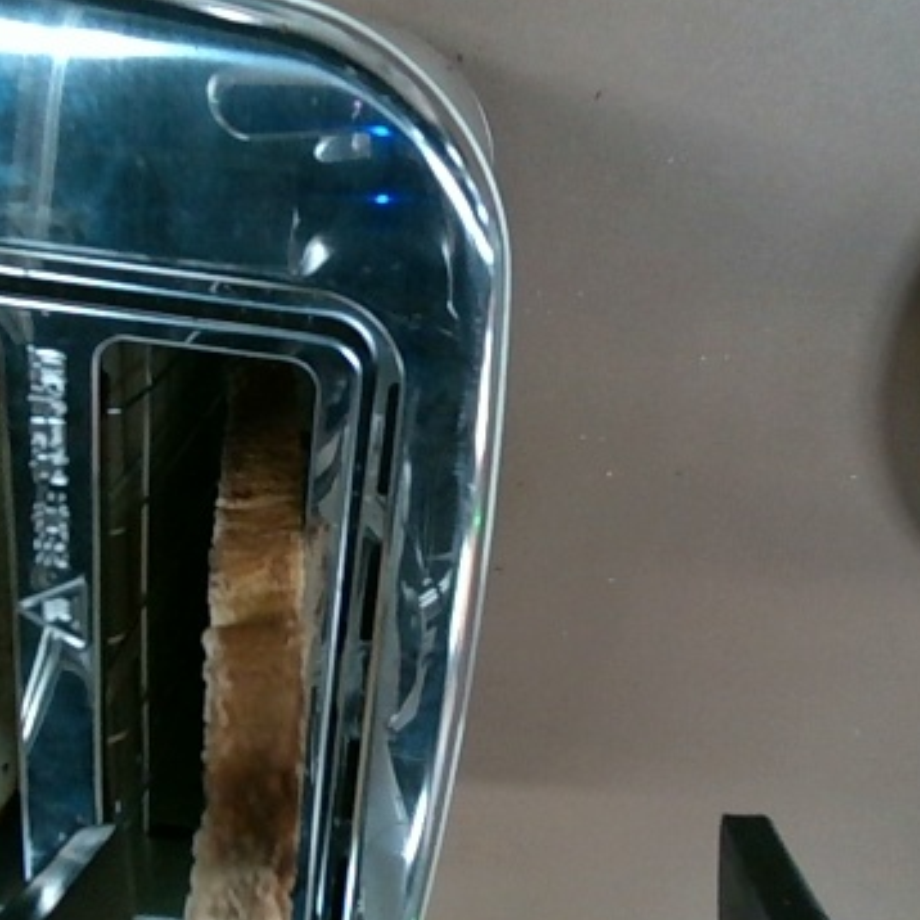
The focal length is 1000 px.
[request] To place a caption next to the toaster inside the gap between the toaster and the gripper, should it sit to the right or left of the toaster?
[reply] right
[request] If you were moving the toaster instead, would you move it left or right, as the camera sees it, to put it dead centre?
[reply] right
